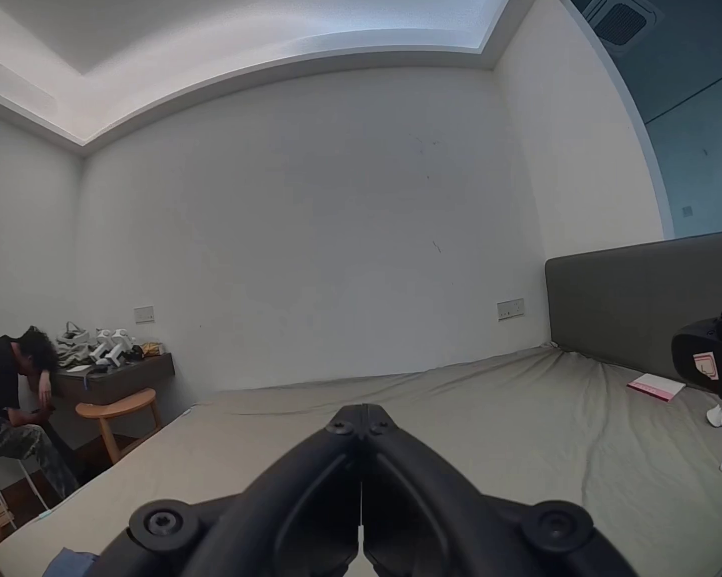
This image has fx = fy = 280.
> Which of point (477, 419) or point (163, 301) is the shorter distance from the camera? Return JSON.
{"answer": "point (477, 419)"}
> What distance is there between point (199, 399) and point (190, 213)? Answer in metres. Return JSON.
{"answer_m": 1.12}
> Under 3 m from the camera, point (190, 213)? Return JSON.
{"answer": true}
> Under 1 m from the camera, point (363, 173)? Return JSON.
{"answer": false}
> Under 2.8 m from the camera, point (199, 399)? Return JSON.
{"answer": true}
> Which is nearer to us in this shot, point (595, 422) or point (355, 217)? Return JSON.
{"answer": "point (595, 422)"}
